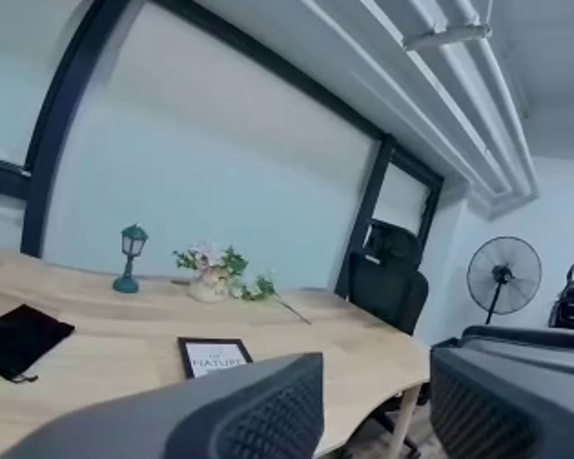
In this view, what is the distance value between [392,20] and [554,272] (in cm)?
273.4

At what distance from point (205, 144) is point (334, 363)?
41.46 inches

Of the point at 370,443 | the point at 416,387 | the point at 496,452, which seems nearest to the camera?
the point at 496,452

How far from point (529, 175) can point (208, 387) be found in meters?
2.726

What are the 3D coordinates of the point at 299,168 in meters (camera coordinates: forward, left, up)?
(1.527, -0.063, 0.341)

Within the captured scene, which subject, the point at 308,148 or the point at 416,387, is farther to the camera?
the point at 308,148

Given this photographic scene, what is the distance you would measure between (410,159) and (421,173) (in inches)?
8.09

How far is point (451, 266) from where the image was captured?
2.177 metres

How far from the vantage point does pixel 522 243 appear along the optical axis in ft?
6.125

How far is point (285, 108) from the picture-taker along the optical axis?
4.577 feet

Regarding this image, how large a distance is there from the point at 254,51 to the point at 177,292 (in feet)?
3.523

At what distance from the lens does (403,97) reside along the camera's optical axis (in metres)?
1.357

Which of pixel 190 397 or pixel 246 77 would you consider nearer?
pixel 190 397

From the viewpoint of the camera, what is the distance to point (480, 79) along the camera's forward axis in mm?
982

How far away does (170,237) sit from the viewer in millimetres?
1270

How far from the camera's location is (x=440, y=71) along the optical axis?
1093 millimetres

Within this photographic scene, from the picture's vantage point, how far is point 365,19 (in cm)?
99.8

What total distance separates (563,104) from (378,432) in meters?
3.718

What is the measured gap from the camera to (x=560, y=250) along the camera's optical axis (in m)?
1.814

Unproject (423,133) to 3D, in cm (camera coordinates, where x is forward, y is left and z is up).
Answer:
(152.7, -84.7, 62.3)

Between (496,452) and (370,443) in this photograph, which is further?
(370,443)

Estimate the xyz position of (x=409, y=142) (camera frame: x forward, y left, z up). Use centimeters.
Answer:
(171.1, -82.7, 61.4)

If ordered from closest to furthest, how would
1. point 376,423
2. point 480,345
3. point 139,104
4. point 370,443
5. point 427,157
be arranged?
point 480,345, point 139,104, point 370,443, point 376,423, point 427,157
